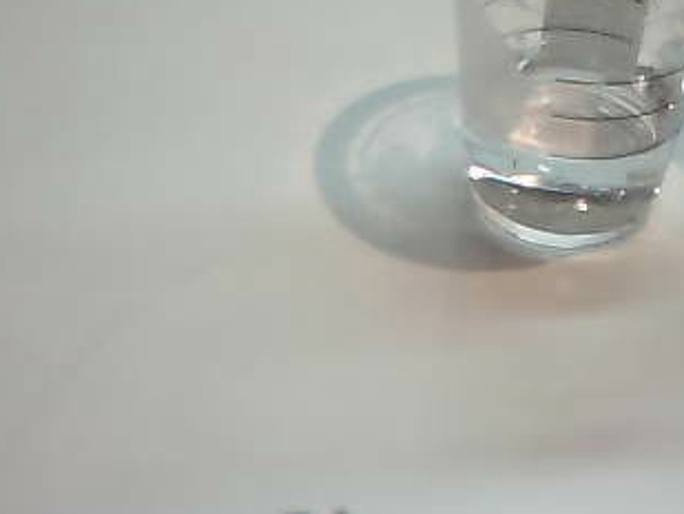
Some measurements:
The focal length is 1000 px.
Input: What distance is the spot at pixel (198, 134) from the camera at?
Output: The spot at pixel (198, 134) sits about 34.5 cm away.
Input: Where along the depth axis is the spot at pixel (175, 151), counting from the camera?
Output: About 33.8 cm from the camera.
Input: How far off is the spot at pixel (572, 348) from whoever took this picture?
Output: The depth is 27.1 cm.
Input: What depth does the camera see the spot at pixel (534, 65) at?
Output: That's 25.2 cm.
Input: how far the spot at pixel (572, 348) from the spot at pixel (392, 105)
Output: Estimated: 12.2 cm.
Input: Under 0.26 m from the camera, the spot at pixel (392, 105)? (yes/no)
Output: No
